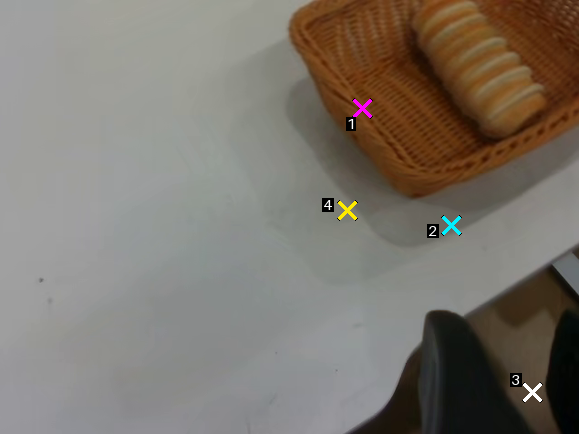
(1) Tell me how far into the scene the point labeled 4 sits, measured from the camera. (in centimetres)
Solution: That's 48.9 cm.
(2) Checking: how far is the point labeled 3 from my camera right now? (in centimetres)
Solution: 121.2 cm.
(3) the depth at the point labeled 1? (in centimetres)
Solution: 43.0 cm or so.
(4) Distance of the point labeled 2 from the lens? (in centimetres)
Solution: It's roughly 47.8 cm from the lens.
